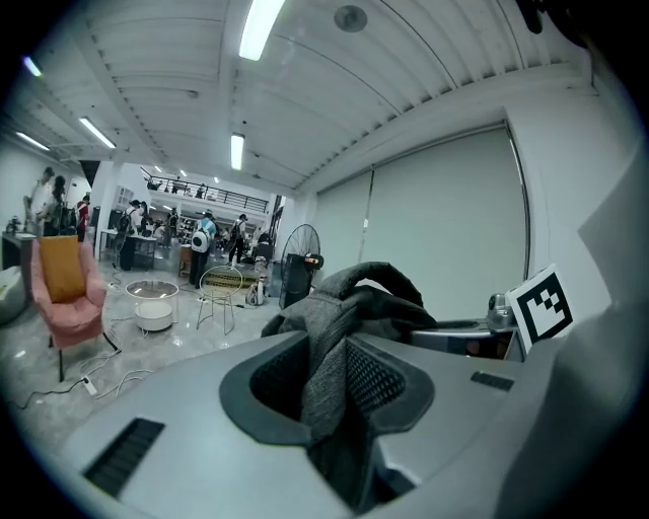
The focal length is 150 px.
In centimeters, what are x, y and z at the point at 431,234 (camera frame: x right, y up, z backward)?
(115.8, 26.4, -147.8)

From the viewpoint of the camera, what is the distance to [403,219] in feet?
5.981

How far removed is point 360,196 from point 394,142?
1.060 metres

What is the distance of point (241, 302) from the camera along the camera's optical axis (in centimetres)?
295.5

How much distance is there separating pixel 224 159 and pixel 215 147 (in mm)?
544

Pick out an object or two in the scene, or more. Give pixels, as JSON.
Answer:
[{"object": "pink armchair", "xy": [73, 320]}]

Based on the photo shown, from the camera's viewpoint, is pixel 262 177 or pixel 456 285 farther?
pixel 262 177

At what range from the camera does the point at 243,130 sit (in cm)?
216.9

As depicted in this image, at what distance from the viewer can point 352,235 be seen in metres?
2.636

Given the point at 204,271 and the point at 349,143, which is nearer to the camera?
the point at 349,143

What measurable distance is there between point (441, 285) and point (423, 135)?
6.348 feet

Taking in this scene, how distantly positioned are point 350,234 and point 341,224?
41.7 cm

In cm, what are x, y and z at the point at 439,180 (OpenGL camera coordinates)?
(132.6, 91.0, -143.4)

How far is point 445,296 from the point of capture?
4.084 feet

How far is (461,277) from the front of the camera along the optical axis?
1.143 m

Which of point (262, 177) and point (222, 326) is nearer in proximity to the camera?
point (222, 326)

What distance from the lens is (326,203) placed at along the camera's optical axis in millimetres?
3674

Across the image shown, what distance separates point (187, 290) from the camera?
103.62 inches
